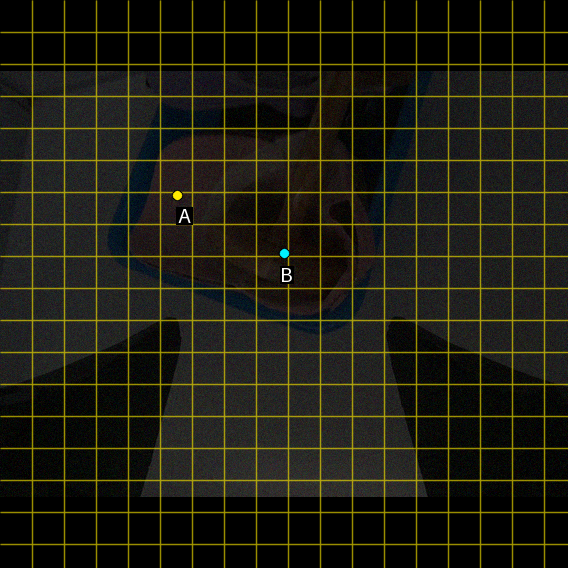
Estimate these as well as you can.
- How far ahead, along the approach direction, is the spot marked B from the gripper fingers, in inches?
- 5.4 inches
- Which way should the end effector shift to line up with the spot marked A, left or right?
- Left
